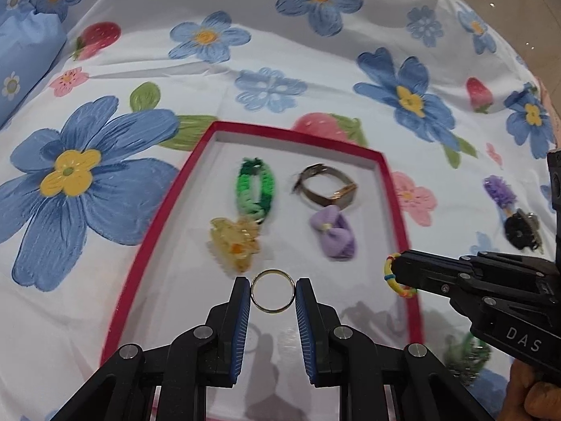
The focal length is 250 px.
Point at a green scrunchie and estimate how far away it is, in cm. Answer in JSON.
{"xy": [257, 210], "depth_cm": 21.7}
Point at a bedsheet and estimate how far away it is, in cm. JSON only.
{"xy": [340, 48], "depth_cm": 39.4}
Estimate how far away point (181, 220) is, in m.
0.210
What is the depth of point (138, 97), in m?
0.291
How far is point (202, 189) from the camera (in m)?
0.236
